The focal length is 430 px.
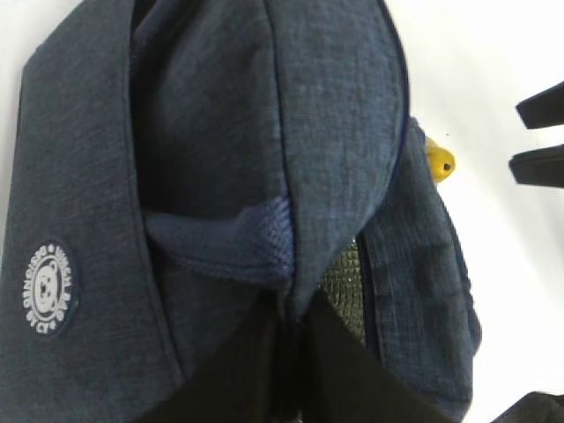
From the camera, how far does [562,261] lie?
1.296 ft

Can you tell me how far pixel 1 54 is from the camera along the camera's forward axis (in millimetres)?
241

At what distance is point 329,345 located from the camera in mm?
86

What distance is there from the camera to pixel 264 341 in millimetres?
86

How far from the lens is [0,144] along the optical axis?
0.24 meters

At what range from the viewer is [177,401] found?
6.6 cm

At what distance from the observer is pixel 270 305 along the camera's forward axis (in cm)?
10.4

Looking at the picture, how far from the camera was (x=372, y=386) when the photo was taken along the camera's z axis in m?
0.07

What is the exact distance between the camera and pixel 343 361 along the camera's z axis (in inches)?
3.17
